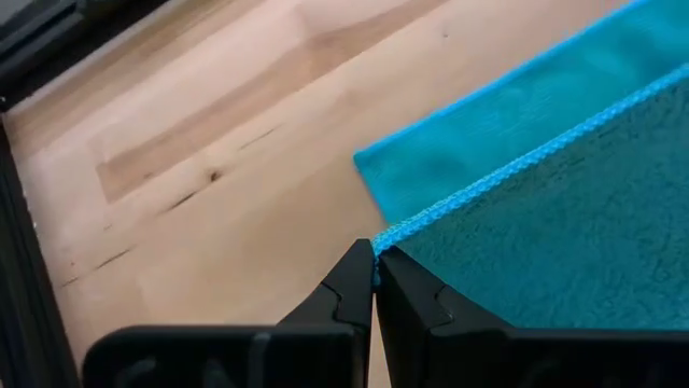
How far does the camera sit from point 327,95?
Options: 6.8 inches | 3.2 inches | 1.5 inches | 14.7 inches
6.8 inches
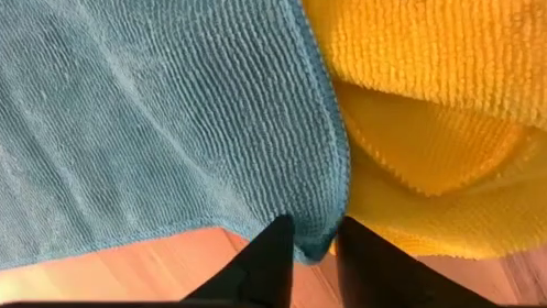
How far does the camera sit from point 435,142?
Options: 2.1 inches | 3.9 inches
3.9 inches
